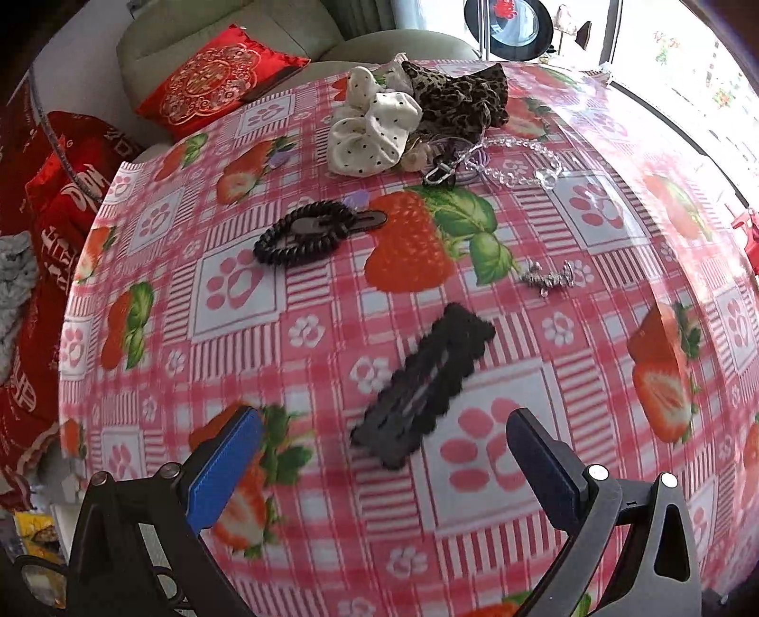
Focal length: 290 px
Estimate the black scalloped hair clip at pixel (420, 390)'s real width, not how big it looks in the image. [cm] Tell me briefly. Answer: roughly 2.7 cm
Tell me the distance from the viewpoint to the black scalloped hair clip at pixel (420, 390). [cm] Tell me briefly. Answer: Roughly 12.3 cm.
